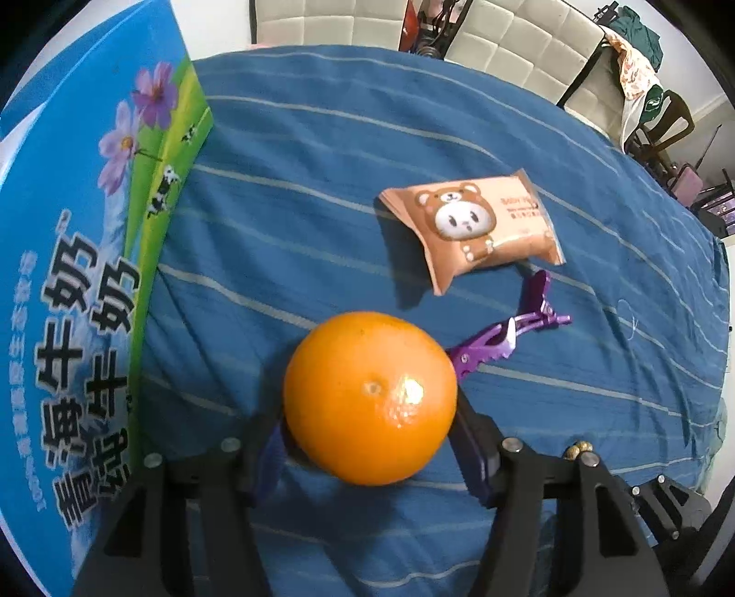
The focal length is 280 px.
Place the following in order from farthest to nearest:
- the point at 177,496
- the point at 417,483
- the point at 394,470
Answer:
the point at 417,483 > the point at 394,470 > the point at 177,496

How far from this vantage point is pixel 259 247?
13.5 centimetres

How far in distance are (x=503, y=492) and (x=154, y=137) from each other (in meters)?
0.20

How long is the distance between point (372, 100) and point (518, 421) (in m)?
0.23

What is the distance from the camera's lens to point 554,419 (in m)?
0.14

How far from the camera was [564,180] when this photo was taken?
0.16 metres

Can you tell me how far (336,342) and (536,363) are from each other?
12.7 cm

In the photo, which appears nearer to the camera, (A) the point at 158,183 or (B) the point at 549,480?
(B) the point at 549,480

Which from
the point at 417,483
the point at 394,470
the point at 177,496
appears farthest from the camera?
the point at 417,483

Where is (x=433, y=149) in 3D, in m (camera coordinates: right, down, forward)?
(0.044, -0.103, 0.152)

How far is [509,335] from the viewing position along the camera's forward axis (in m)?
0.14

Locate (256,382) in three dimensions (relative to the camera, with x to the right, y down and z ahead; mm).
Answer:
(-52, 33, 128)

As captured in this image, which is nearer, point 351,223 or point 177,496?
point 177,496

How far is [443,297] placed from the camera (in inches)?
5.65

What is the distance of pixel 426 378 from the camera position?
9.0cm

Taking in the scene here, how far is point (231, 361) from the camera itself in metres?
0.13

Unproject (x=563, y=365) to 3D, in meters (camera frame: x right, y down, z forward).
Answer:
(0.129, 0.033, 0.148)

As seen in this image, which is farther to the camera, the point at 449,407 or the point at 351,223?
the point at 351,223

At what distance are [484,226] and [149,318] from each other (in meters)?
0.18

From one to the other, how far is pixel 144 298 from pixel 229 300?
5.3 cm

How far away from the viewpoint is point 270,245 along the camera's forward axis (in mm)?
136

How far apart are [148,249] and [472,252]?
0.536 feet

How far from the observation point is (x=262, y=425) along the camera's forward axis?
89 mm
